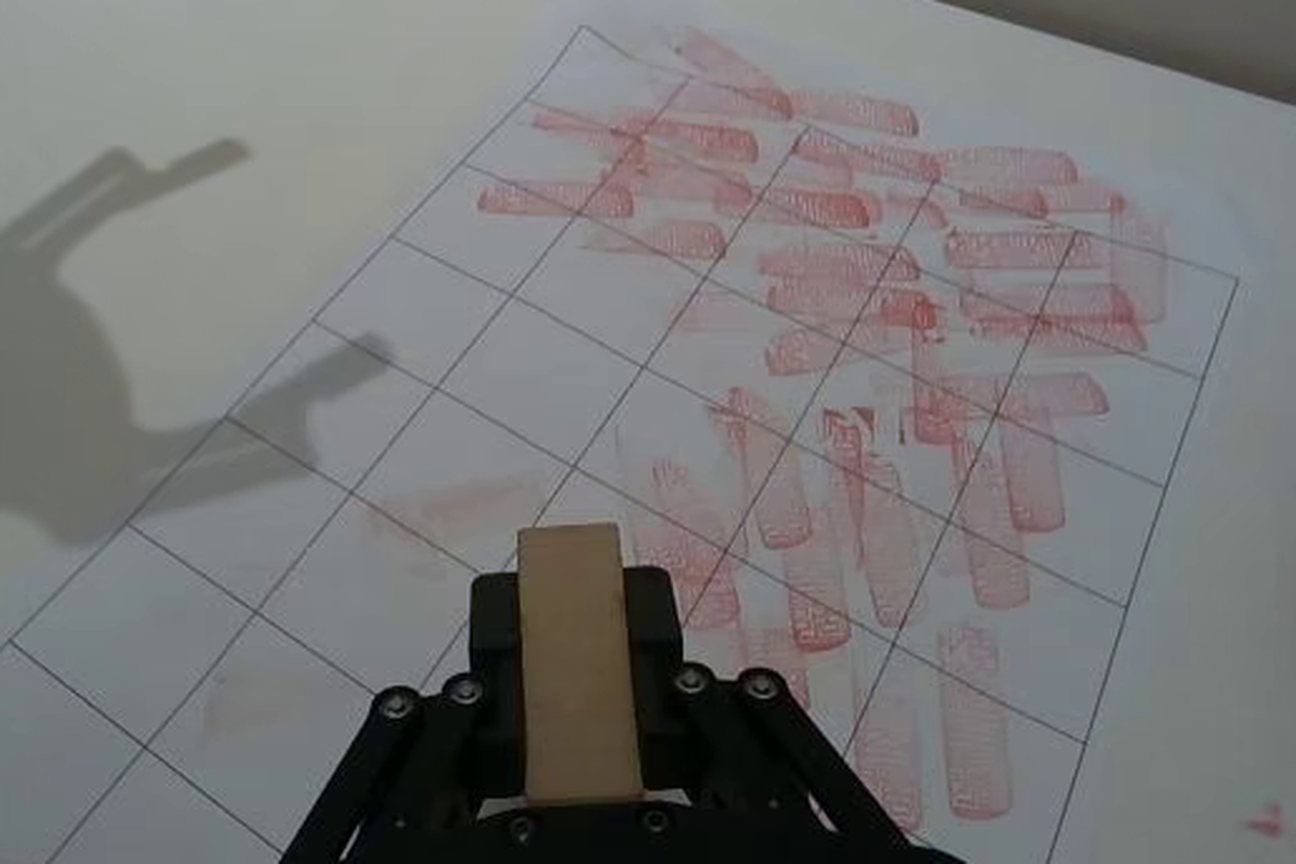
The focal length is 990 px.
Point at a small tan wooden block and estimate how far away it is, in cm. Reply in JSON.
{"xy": [583, 759], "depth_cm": 14.6}
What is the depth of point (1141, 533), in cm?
21.9
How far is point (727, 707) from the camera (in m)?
0.144
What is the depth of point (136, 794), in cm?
19.2
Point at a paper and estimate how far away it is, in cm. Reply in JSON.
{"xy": [867, 357], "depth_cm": 24.4}
